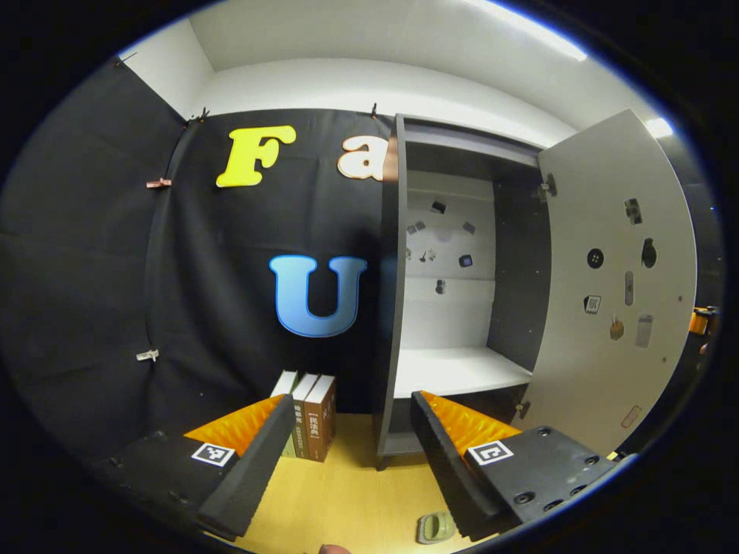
how far away is the spot at (231, 362) from the camera in this shot
[A] 0.725 m
[B] 0.358 m
[C] 2.974 m
[D] 1.468 m
=> A
how far away is the spot at (372, 194) from the camera in this shot
[A] 0.395 m
[B] 0.823 m
=> B
how far away is the spot at (478, 275) from the camera in this shot
[A] 0.751 m
[B] 0.167 m
[C] 0.354 m
=> A
